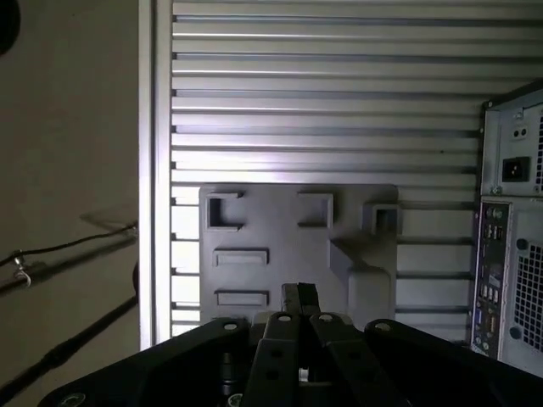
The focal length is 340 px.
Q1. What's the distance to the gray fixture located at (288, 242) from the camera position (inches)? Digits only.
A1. 14.4

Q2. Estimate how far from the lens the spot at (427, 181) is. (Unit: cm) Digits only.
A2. 36.7

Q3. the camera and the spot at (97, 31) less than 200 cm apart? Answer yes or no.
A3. yes

